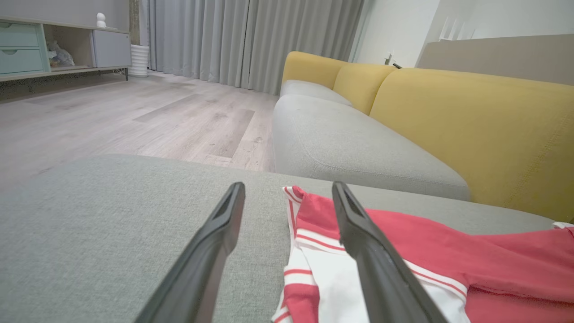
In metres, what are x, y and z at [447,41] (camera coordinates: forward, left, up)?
(1.345, -1.023, 0.825)

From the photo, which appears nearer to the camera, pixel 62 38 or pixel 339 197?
pixel 339 197

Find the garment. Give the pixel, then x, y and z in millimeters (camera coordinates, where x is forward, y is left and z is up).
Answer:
[448, 250], at (234, -177, -88)

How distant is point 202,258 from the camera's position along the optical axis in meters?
0.07

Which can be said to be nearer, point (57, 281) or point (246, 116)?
point (57, 281)

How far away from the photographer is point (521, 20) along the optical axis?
1.12 m

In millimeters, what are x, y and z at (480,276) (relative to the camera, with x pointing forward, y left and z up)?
(205, -190, -103)

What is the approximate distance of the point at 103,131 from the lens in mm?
1189

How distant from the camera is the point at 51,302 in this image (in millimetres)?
142

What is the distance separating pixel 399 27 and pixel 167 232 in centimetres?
249.7

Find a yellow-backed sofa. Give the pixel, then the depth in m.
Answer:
[471, 116], 0.759 m

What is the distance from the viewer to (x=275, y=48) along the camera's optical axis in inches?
126.76

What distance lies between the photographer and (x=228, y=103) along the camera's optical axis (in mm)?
2342

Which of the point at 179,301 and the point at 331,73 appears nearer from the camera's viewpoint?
the point at 179,301

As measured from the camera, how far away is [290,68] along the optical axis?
8.733 feet

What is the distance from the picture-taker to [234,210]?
3.43 inches

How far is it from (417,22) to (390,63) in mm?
380

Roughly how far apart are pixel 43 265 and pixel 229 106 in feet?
7.37

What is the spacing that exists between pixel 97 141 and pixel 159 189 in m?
1.14
